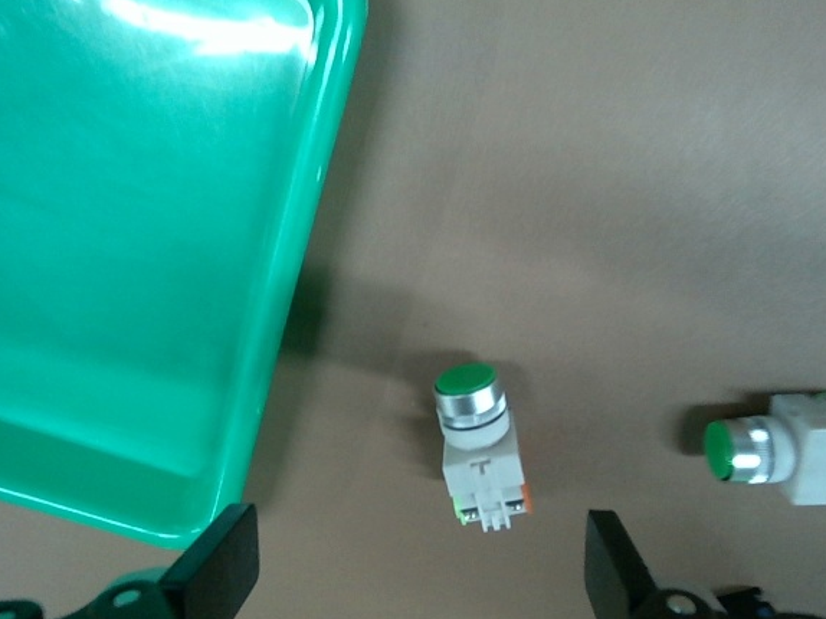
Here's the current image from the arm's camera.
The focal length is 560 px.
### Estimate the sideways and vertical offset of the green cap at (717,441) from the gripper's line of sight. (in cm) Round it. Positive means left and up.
[-12, 1]

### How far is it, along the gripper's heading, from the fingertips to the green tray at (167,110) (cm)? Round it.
5

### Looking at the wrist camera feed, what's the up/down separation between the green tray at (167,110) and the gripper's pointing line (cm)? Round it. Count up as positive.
14

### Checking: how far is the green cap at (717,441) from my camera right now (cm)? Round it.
24

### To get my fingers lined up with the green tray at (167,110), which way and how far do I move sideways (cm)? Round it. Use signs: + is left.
10

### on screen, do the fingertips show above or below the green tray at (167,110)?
below

